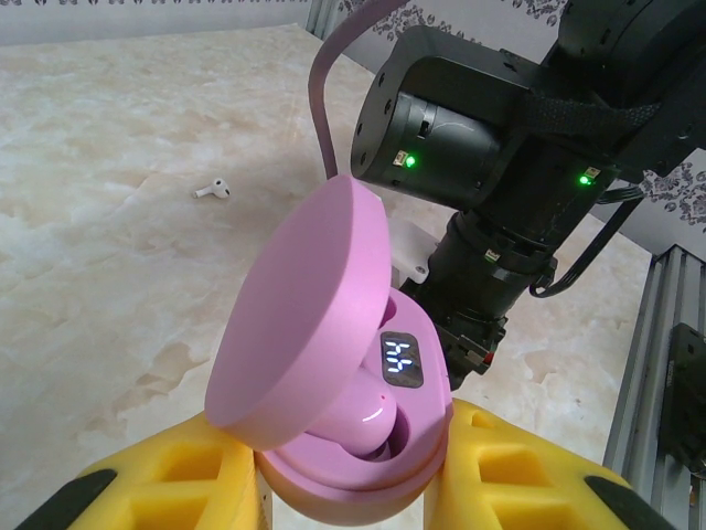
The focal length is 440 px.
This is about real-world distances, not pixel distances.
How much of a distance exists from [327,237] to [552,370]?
15.05 inches

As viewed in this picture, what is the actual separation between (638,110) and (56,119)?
468 mm

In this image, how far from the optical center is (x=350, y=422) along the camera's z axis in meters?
0.073

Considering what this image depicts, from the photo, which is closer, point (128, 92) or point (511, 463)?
point (511, 463)

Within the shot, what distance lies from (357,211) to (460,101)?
0.429ft

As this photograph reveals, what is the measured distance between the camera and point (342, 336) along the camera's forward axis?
5.7 centimetres

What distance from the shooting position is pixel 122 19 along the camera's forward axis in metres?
0.558

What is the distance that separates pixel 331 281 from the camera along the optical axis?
0.199 ft

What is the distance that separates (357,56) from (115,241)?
2.175 feet

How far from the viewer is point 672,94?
15.5 cm

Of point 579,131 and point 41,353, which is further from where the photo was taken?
point 41,353

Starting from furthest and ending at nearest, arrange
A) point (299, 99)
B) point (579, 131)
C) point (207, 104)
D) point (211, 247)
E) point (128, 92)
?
point (299, 99) > point (207, 104) > point (128, 92) > point (211, 247) > point (579, 131)

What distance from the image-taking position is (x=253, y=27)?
2.393 feet

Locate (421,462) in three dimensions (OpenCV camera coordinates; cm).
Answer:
(1.3, 3.2, 7.1)

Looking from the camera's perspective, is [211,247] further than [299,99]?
No

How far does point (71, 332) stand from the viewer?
277 mm

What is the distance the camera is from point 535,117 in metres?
0.176

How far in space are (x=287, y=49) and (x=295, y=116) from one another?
216 mm

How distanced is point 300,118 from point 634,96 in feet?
1.476

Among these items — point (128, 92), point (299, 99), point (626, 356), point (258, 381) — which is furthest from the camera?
point (299, 99)

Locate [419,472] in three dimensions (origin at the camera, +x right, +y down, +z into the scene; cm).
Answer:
(1.2, 3.4, 7.2)

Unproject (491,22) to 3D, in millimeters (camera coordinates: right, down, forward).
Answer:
(230, -387, 677)

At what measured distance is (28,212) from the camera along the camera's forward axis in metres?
0.329
